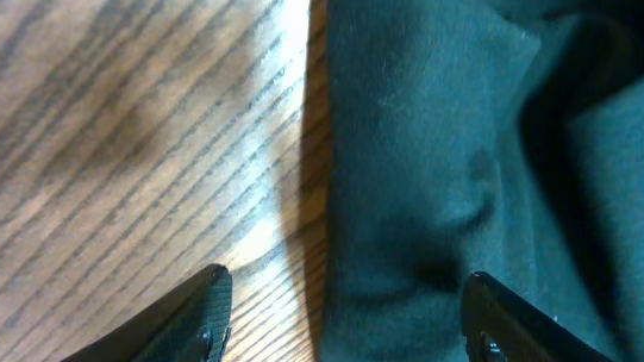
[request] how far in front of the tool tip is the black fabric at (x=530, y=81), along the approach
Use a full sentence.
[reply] The approach depth from the fingertips to the black fabric at (x=530, y=81) is about 5.9 cm.
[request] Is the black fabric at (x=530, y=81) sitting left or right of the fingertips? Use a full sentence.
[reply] The side of the gripper that the black fabric at (x=530, y=81) is on is the right.
